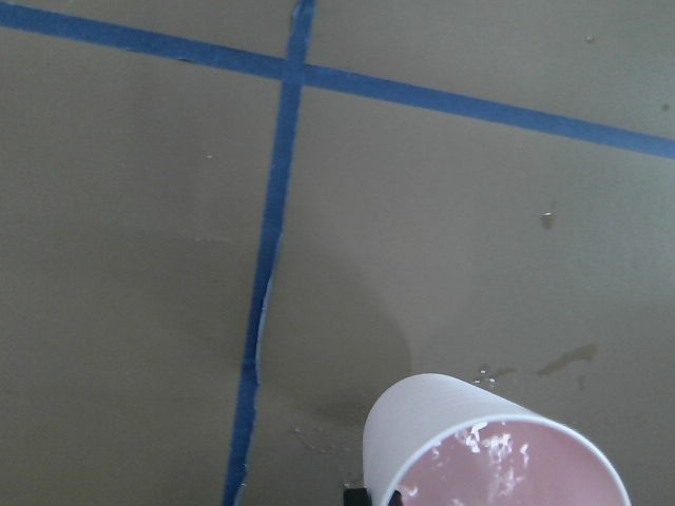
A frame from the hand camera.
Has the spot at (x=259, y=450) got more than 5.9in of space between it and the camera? Yep
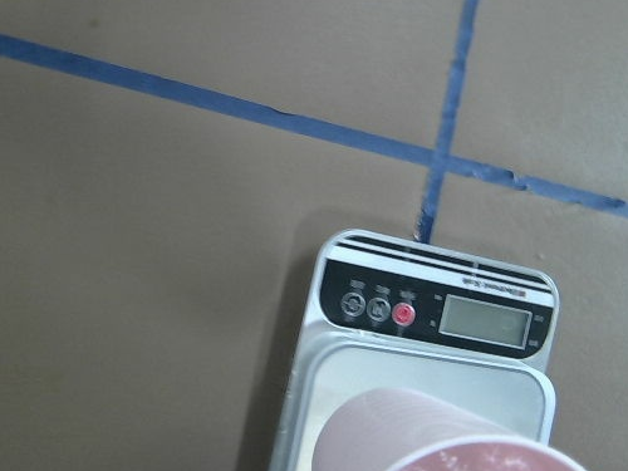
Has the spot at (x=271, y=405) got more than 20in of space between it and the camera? Nope
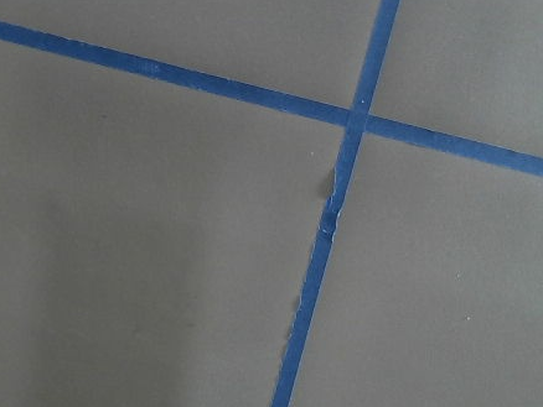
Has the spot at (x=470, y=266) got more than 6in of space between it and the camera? Yep
